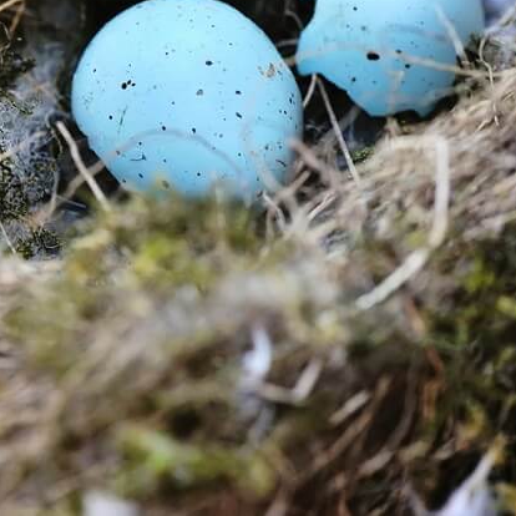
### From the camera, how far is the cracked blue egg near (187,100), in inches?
About 6.1 inches

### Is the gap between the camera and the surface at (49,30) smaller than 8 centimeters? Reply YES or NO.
NO

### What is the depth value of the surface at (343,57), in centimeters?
About 16.3 centimeters

